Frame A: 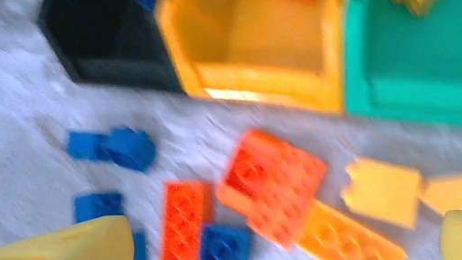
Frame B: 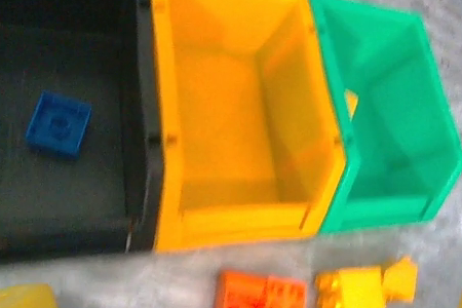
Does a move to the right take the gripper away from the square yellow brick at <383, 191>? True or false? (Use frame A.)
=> false
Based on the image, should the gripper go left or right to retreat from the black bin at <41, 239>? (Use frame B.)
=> right
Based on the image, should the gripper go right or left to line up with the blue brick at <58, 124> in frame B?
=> left
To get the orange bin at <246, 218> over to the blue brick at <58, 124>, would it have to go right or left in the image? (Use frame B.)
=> left
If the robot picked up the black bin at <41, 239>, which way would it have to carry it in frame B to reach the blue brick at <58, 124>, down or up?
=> up
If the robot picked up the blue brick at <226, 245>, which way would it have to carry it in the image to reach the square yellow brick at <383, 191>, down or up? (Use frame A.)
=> up
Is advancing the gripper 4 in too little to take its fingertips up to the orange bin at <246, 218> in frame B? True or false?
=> true
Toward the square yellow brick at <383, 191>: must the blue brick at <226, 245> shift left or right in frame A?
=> right
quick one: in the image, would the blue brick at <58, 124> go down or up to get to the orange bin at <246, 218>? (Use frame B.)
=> down
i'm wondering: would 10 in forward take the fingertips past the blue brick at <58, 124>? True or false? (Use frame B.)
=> true
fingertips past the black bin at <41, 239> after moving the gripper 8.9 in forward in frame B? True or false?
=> true
